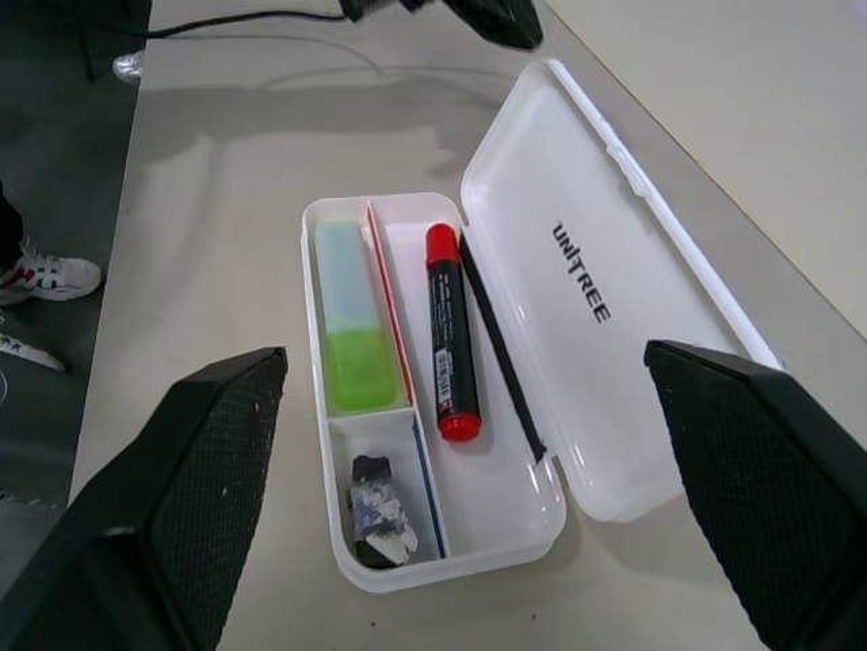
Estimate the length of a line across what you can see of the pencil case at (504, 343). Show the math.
Physical size ~ 16.0 cm
Edge pixels: (322, 459), (684, 229)
Size in pixels = sqrt((684 - 322)**2 + (459 - 229)**2) = 429 px
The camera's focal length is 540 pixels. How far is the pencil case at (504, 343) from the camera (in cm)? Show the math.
Depth = focal length * physical size / size in pixels = 540 * 16.0 / 429 = 20.1 cm
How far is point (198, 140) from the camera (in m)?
0.35
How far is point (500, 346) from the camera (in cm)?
25.6
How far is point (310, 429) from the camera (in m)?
0.24
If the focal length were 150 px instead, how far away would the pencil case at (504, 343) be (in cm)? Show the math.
Depth = focal length * physical size / size in pixels = 150 * 16.0 / 429 = 5.6 cm
